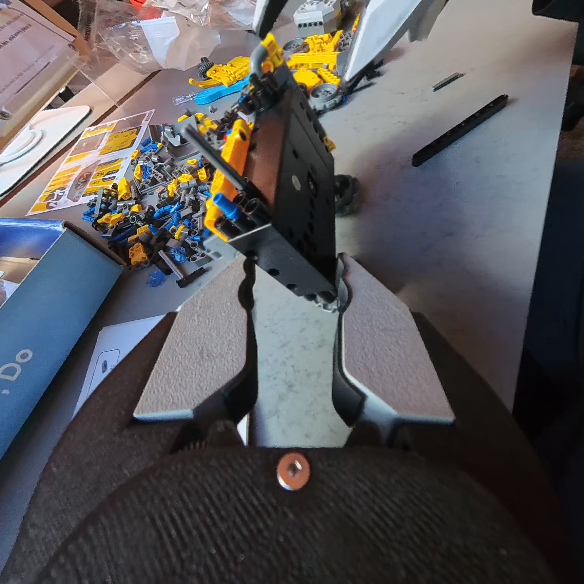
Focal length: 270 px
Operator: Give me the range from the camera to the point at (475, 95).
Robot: The distance between the lens and the point at (475, 95) is 0.244 m.
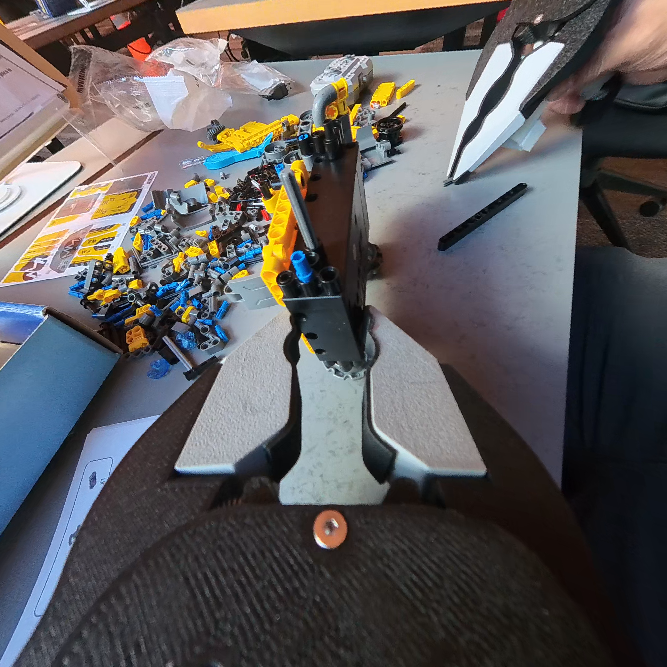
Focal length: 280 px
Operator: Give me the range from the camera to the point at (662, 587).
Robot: The distance between the lens and the point at (662, 587) is 0.175 m.
